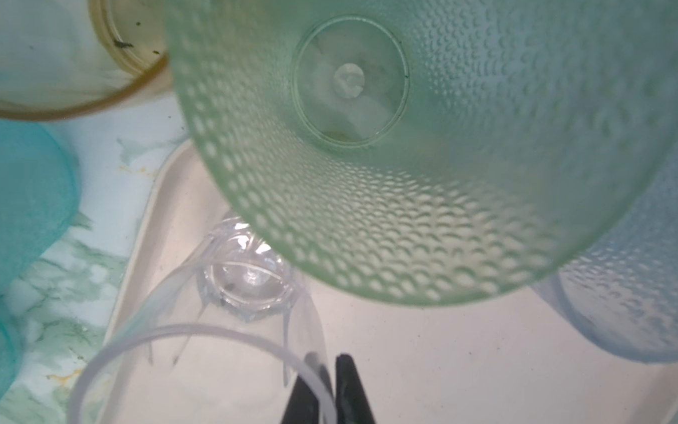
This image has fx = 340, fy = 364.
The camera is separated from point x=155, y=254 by 14.4 centimeters.
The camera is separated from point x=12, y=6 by 11.6 centimeters.
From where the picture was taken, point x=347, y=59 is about 13.5 centimeters away.
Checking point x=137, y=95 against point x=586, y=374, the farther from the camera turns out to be point x=586, y=374.
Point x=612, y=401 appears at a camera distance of 19.6 centimeters.
